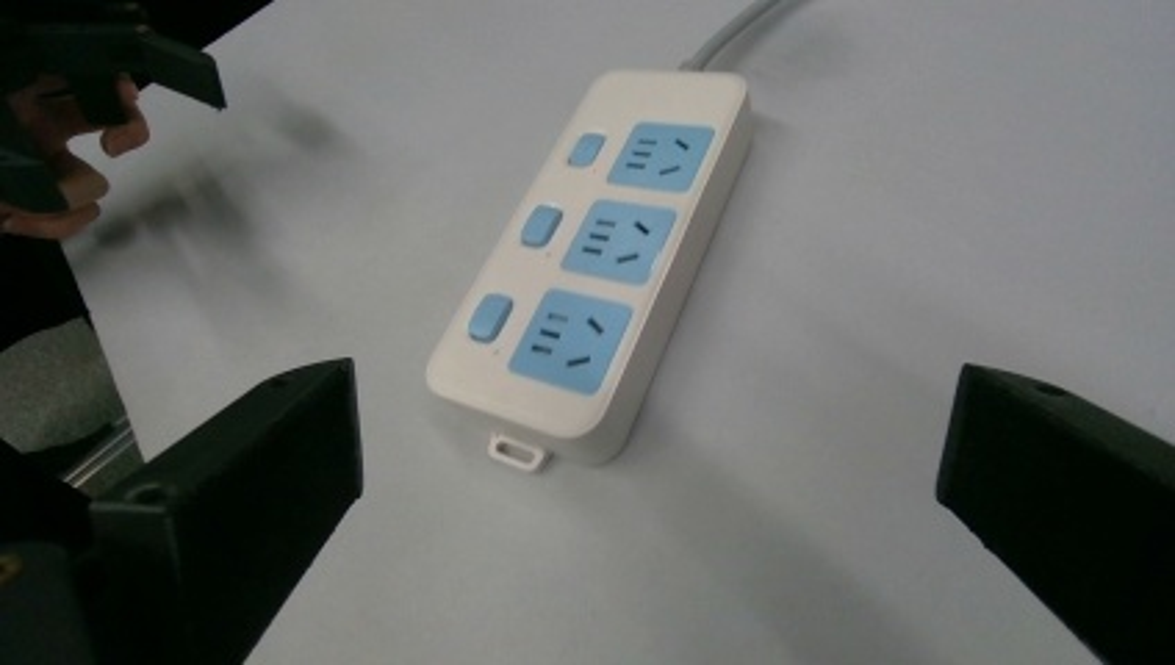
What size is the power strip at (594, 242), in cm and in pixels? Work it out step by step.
True span ≈ 17.2 cm
Endpoints: (502, 461), (666, 72)
Span in pixels = √((666 − 502)² + (461 − 72)²) = 422 px
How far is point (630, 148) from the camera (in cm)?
23.7
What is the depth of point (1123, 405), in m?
0.167
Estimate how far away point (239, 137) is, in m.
0.391
